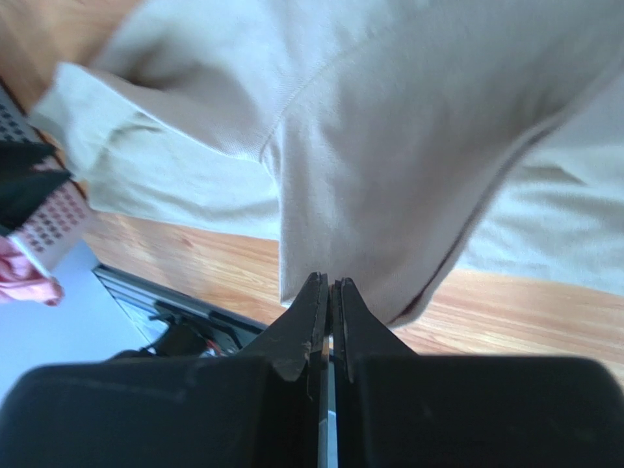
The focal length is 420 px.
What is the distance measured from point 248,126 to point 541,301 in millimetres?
219

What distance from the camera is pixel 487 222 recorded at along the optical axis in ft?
0.744

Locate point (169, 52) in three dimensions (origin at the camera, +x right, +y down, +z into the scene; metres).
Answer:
(-0.101, -0.129, 0.302)

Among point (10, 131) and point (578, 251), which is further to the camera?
point (10, 131)

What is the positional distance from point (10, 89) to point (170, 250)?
26.5 cm

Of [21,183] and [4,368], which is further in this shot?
[4,368]

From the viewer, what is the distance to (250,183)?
344mm

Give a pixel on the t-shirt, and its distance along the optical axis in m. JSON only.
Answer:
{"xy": [392, 146], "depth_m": 0.227}

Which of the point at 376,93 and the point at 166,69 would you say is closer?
the point at 376,93

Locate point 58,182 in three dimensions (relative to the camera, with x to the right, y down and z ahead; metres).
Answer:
(-0.260, -0.053, 0.444)

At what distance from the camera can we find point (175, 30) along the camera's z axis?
0.935 feet

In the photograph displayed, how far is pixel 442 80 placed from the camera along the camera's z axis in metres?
0.198

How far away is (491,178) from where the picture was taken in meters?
0.202

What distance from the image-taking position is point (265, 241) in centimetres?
39.1

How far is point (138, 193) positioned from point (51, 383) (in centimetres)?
47.3

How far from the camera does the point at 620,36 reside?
0.485 feet

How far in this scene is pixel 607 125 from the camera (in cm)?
16.2

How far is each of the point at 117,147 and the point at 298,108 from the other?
0.253 m
